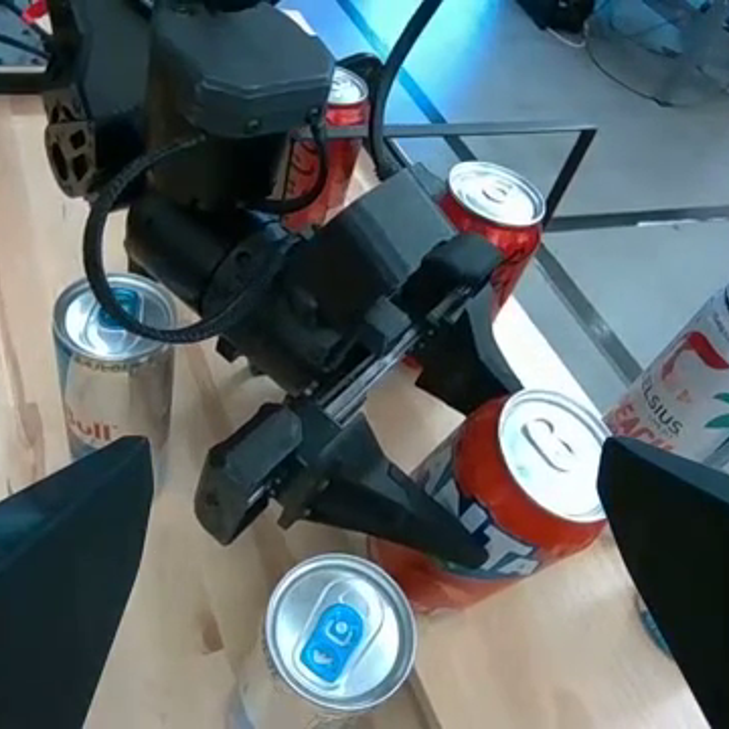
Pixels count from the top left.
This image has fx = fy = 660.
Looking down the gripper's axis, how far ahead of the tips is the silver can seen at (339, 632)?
About 7.7 centimetres, forward only.
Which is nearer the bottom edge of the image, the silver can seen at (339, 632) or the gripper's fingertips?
The silver can seen at (339, 632) is closer to the bottom edge than the gripper's fingertips.
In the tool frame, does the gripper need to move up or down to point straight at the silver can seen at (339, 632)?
Go down.
